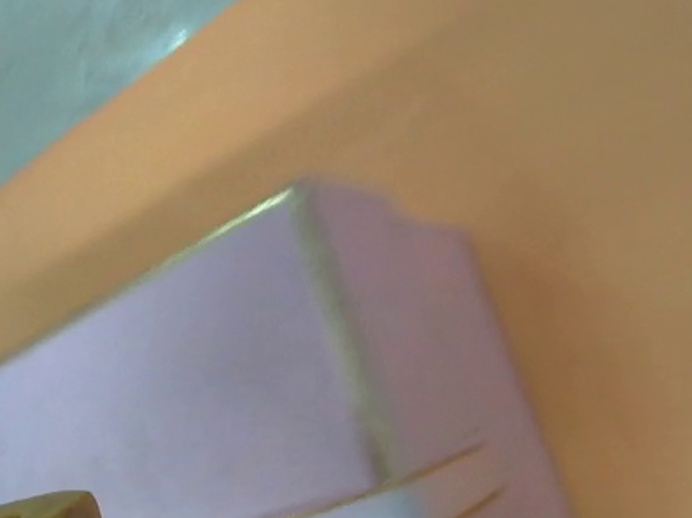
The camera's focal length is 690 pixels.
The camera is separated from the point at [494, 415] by 14.3cm.
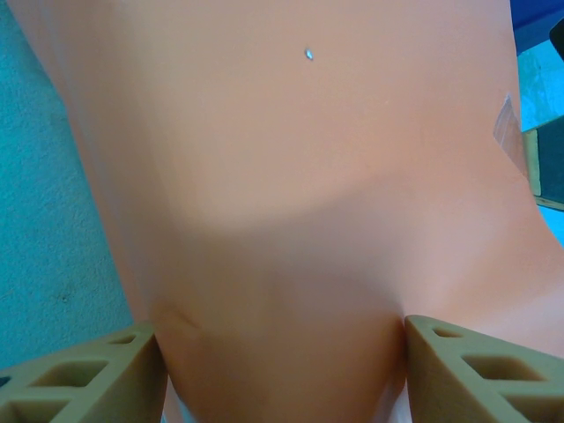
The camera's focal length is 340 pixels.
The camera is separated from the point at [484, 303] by 11.7cm.
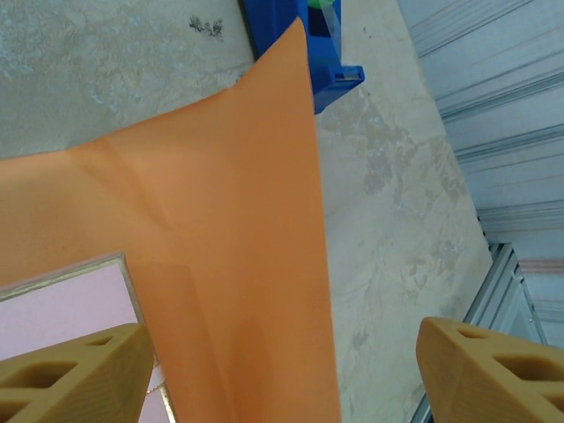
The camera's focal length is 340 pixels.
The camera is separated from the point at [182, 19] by 25.9cm.
